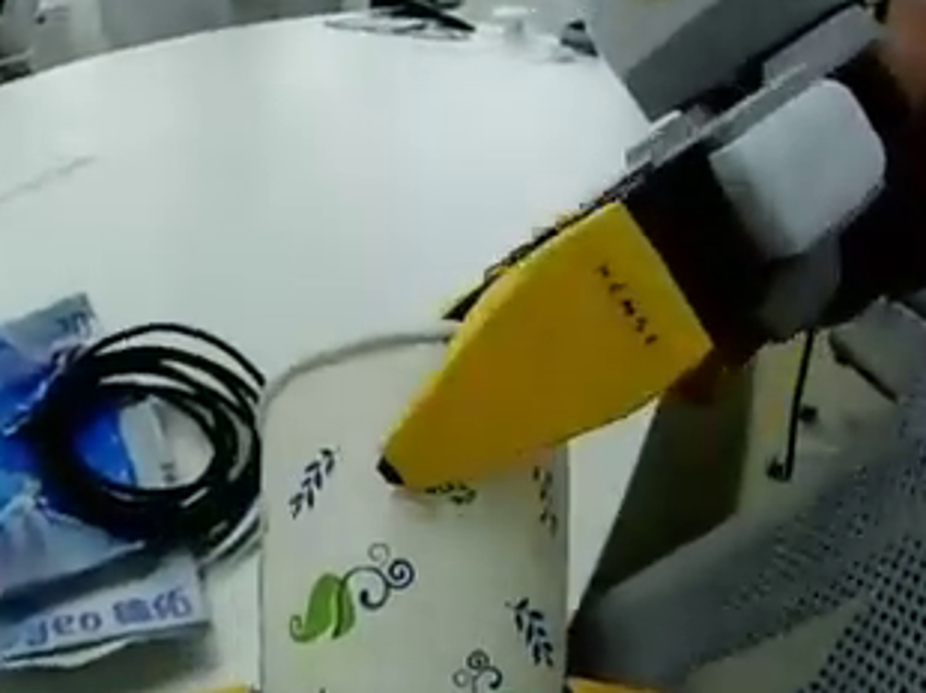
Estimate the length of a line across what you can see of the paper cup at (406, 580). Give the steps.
Real size ≈ 5.3 cm
Endpoints: (261, 580), (566, 580)
Size in the image = 566 - 261 = 305 px
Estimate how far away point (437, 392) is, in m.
0.092
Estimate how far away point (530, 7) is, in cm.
208.4
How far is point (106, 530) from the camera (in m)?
0.212
